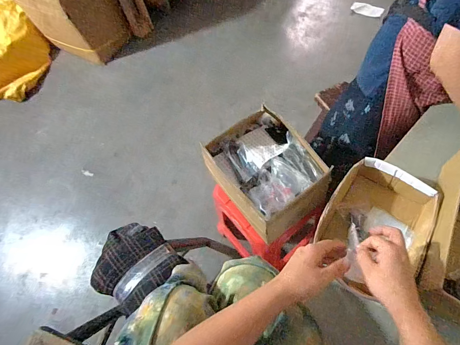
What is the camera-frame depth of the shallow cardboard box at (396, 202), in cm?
56.5
